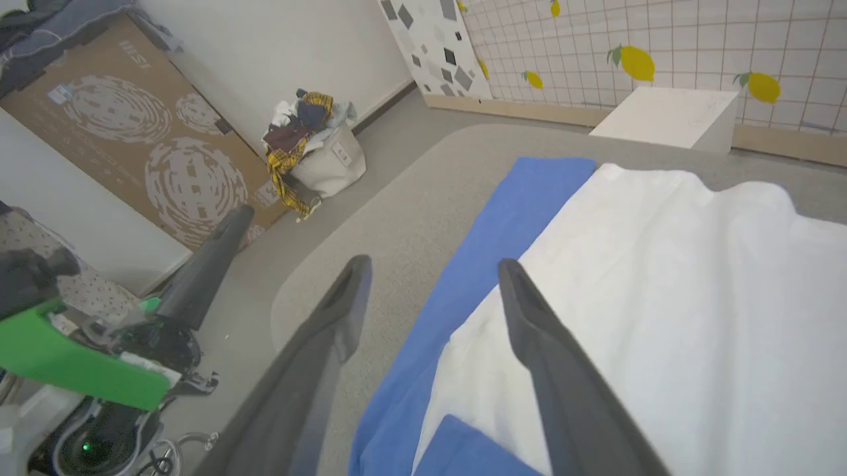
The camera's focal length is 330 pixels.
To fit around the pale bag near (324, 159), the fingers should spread 0.24 meters.
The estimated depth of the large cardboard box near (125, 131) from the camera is 1.33 meters.
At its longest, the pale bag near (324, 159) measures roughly 0.34 meters.
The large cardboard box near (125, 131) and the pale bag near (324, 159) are 0.82 meters apart.
